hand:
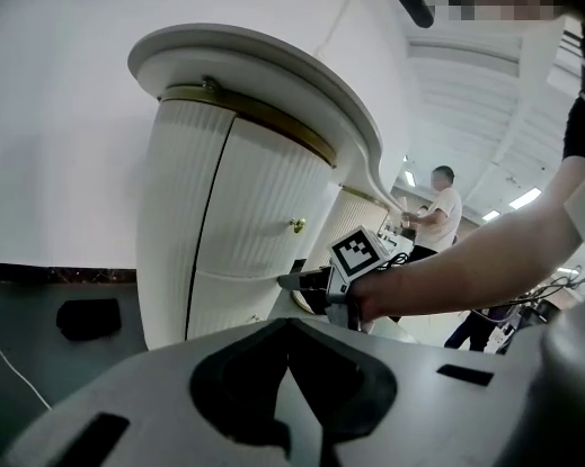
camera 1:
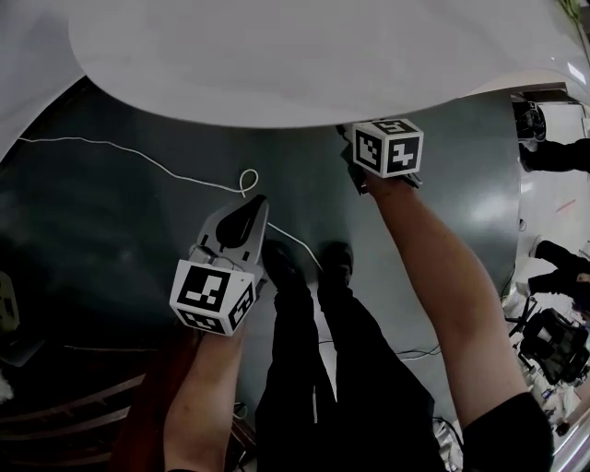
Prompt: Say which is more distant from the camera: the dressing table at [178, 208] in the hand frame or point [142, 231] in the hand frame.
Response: Point [142, 231] in the hand frame

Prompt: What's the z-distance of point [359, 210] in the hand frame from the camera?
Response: 804mm

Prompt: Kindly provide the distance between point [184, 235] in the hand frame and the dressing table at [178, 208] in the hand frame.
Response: 40mm

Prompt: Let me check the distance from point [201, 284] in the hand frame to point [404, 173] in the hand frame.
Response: 6203mm

